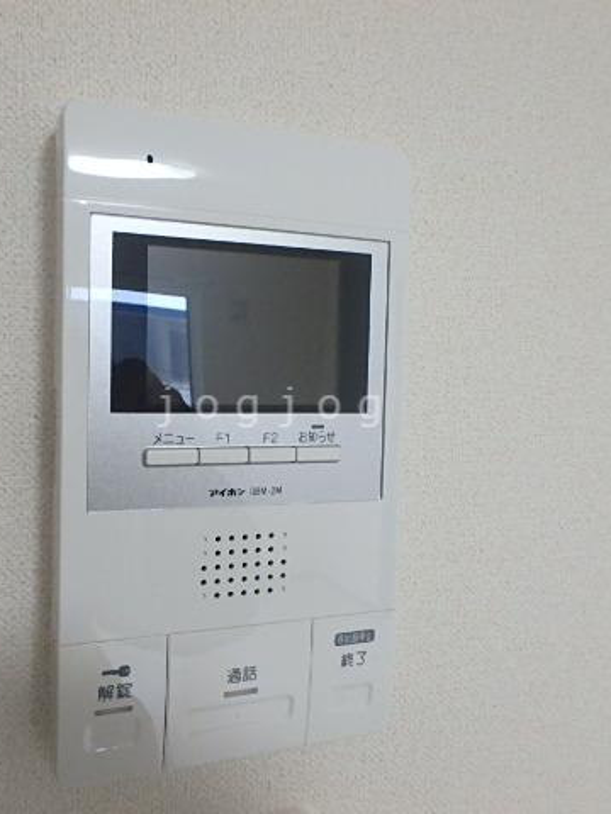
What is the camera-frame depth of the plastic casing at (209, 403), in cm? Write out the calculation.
Opposite edges: (234, 124), (226, 759)
Real size parallel to the image plane ~ 23.5 cm
Apparent size = sqrt((234 - 226)**2 + (759 - 124)**2) = 635 px
Focal length ~ 750 px
Distance = focal length * real size / apparent size = 750 * 23.5 / 635 = 27.8 cm
